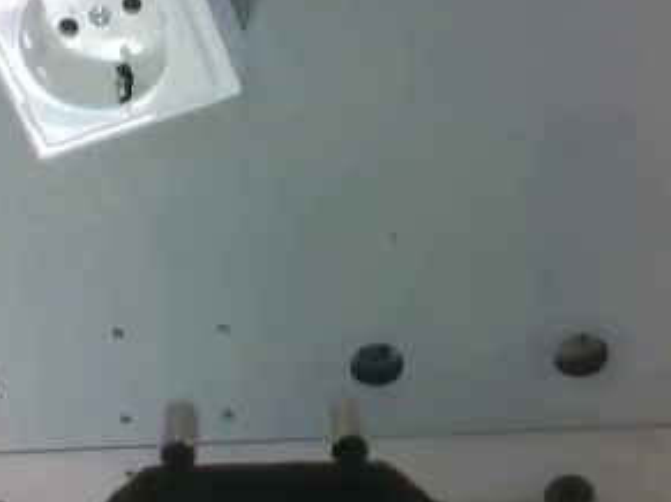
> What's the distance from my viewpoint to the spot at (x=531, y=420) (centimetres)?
50.0 centimetres
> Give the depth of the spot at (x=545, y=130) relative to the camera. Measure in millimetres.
446 millimetres
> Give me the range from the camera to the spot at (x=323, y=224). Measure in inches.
18.0 inches
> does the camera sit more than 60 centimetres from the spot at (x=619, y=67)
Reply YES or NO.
NO
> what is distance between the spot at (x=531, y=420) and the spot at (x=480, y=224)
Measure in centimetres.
8.1 centimetres
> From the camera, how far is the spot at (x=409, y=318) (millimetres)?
476 millimetres
